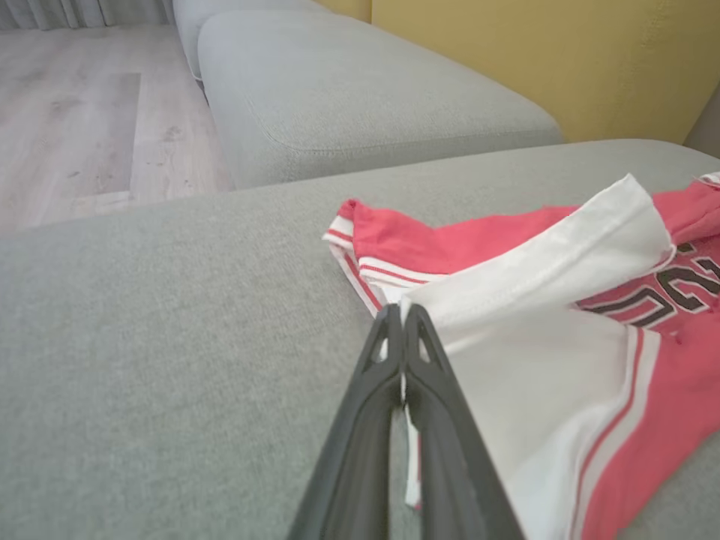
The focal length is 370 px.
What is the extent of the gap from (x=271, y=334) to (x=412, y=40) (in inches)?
48.10

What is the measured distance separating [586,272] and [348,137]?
1.383 feet

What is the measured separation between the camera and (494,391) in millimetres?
158

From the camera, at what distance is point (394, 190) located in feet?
1.064

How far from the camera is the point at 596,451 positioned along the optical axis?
0.136 meters

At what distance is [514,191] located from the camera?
0.322 m

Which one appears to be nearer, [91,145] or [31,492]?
[31,492]

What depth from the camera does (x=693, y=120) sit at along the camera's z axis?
675mm

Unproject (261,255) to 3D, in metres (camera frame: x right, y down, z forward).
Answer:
(-0.062, -0.009, 0.244)

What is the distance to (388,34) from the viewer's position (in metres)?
1.032

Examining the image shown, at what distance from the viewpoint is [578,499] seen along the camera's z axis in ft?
0.404

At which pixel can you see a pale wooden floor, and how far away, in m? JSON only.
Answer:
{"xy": [33, 112], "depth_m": 1.437}

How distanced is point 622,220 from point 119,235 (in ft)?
0.999

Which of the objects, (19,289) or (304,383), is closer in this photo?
(304,383)

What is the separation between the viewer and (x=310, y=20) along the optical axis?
1022 millimetres

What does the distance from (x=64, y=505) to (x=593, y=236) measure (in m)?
0.227

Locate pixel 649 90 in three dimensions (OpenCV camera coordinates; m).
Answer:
(0.501, -0.316, 0.582)

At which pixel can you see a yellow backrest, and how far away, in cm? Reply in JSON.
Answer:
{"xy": [559, 59], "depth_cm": 67.1}

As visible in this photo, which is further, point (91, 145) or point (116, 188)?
point (91, 145)
